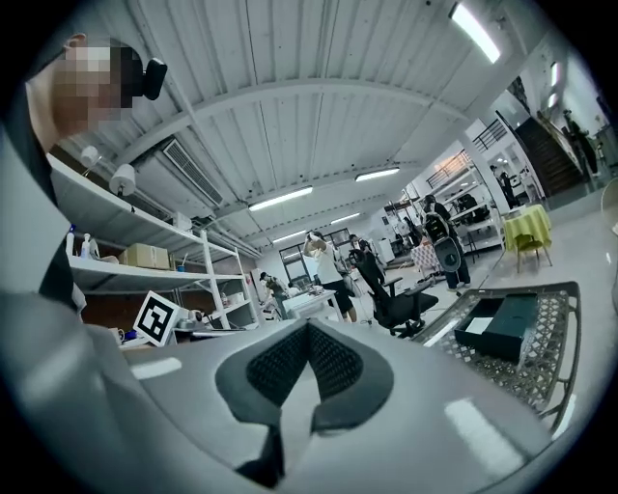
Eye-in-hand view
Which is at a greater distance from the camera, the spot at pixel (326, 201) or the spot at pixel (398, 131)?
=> the spot at pixel (326, 201)
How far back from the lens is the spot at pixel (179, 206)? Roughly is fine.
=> approximately 5 ft
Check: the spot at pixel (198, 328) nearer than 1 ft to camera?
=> yes
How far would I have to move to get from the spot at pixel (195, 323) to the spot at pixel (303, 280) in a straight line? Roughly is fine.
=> approximately 14 ft
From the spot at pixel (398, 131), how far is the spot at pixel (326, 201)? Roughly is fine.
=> approximately 8 ft
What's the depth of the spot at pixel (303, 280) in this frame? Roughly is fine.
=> approximately 15 ft
